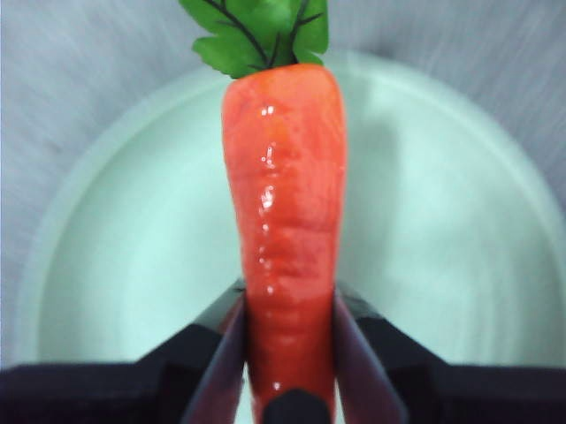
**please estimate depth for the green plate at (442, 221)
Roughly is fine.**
It's roughly 167 mm from the lens.

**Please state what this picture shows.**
The picture shows a glossy orange-red toy carrot with green leaves held by a dark gripper above a pale green plate.

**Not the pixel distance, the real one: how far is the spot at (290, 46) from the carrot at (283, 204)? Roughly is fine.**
Looks like 50 mm.

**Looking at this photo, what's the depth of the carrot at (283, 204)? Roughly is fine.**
About 106 mm.

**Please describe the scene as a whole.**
A shiny orange-red carrot, apparently artificial, is held between dark gripper fingers at the bottom of the view, with its green leaves pointing toward the top. Beneath it lies a round, pale mint-green plate, slightly out of focus. The plate rests on a grey surface.

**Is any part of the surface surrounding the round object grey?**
Yes, it is grey.

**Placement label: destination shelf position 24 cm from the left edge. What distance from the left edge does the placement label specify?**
24 cm

